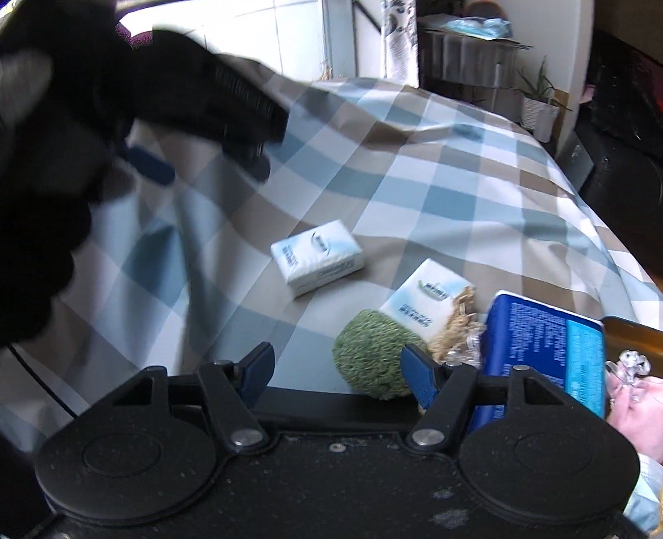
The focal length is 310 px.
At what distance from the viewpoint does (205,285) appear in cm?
25.7

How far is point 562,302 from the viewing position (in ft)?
0.79

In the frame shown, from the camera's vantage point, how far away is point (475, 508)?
0.04 meters

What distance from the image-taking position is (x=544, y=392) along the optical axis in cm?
6.9

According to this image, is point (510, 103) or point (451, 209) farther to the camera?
point (510, 103)

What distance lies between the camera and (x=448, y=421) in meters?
0.06

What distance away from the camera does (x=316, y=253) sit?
265 millimetres

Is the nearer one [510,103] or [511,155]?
[511,155]

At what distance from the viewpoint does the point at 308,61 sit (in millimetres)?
2160

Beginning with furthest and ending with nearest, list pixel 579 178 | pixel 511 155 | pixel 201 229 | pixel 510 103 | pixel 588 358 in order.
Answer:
pixel 510 103 → pixel 579 178 → pixel 511 155 → pixel 201 229 → pixel 588 358

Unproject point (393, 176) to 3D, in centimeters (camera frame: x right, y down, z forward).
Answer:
(7.0, -12.8, 38.9)

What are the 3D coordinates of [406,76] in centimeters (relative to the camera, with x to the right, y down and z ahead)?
(19.2, -56.1, 73.9)

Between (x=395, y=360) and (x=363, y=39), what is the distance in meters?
1.29

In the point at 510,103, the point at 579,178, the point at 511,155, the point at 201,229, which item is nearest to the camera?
the point at 201,229

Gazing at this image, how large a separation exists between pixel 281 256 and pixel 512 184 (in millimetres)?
321

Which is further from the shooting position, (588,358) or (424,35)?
(424,35)

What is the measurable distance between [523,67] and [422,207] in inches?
35.67

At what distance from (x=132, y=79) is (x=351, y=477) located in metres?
0.14

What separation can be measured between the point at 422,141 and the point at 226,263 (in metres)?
0.35

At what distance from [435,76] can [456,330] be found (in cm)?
80.4

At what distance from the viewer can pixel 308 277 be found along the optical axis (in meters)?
0.26

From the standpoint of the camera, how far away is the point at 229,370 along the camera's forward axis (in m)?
0.09

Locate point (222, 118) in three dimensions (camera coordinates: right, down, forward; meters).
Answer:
(-0.047, -0.062, 0.106)
